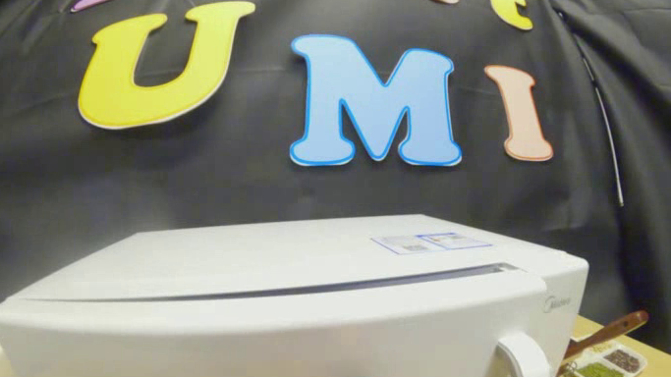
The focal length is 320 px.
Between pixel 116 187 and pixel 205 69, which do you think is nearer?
pixel 116 187

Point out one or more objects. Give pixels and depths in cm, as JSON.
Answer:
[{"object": "brown wooden handle", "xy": [607, 331], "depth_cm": 22.0}, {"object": "white microwave", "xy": [278, 321], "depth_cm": 11.9}]

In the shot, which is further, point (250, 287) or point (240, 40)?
point (240, 40)

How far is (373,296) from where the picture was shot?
0.447 feet

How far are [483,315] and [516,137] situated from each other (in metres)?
0.680

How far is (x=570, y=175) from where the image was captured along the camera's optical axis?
0.696 m

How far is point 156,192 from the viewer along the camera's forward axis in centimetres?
47.1

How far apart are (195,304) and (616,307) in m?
1.179

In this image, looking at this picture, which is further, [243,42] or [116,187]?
[243,42]

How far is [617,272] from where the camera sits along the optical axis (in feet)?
2.219

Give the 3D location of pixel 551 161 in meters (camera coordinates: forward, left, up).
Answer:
(0.688, -0.560, 0.111)

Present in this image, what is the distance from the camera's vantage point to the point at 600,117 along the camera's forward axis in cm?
79.0

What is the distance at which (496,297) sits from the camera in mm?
140

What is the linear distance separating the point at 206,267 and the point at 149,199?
1.196 feet

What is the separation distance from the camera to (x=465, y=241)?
0.848ft

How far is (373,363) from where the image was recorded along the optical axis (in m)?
0.125

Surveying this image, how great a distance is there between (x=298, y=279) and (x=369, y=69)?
55.5 cm

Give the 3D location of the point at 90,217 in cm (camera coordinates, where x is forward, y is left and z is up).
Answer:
(42.5, 42.7, -2.9)
